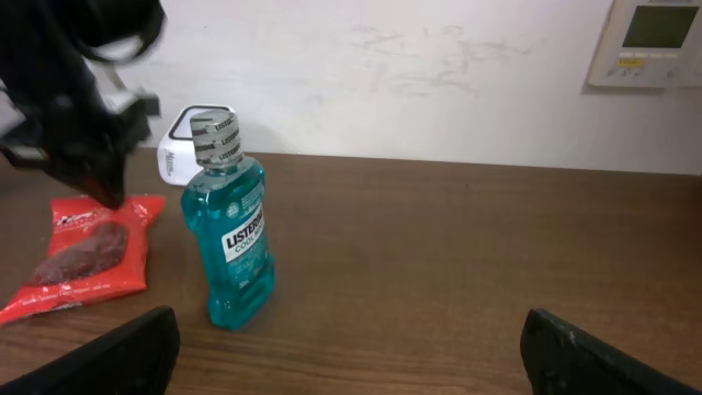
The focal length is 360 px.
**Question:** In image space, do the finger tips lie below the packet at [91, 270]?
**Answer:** yes

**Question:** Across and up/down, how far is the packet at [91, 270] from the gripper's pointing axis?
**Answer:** left by 0.231 m / down by 0.120 m

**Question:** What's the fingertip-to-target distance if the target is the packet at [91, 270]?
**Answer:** around 0.320 m

